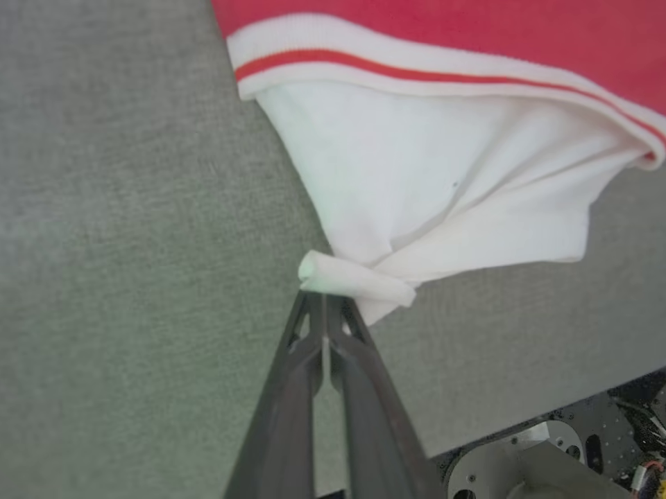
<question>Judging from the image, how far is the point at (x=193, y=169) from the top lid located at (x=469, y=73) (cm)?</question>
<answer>Not in frame.</answer>
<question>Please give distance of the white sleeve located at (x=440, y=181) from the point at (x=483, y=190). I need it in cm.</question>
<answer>1.6</answer>
